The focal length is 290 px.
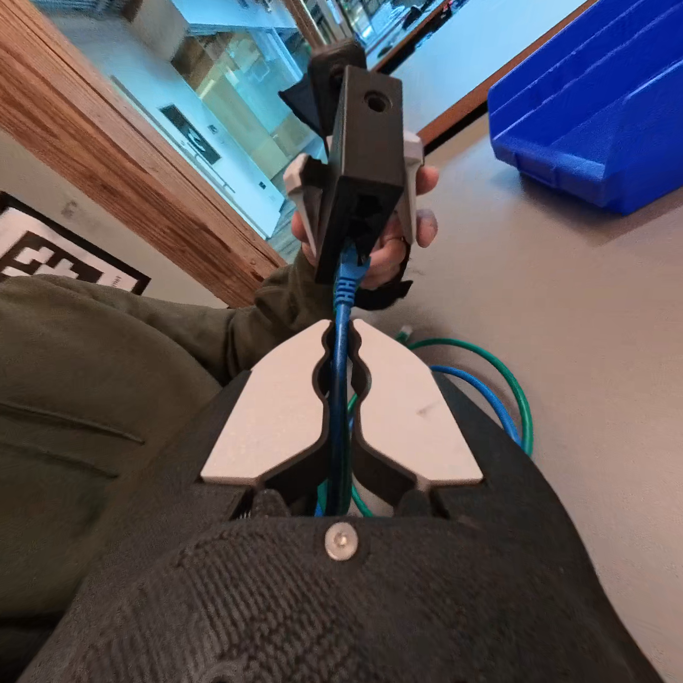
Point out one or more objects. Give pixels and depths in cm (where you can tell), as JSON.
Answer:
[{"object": "green cord", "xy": [517, 391]}, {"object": "blue ethernet cord", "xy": [340, 388]}, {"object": "blue bin", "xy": [591, 111], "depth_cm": 34.9}, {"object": "switch", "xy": [364, 162], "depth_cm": 10.6}]

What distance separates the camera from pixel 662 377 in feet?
0.573

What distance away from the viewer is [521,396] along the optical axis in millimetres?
199

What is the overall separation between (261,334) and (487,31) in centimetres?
97.5

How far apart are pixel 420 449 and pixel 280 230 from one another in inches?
181.64

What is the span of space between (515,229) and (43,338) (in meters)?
0.508

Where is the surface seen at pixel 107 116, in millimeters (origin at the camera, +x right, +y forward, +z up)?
(-502, 615, 483)

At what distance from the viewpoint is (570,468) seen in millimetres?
176

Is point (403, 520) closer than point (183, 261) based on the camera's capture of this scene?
Yes

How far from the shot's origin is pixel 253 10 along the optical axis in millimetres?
4800

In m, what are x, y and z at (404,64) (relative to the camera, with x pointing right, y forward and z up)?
(0.279, 1.268, 1.224)

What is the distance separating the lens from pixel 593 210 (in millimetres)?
276

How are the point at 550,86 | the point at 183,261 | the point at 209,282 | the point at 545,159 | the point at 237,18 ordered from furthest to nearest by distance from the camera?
the point at 237,18 > the point at 209,282 > the point at 183,261 > the point at 550,86 > the point at 545,159

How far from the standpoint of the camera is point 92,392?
28.6 cm

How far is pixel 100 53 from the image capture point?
3.177m

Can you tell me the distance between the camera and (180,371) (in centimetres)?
33.8

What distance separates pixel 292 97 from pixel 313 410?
130.9cm

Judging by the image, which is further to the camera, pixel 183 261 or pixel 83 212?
pixel 83 212
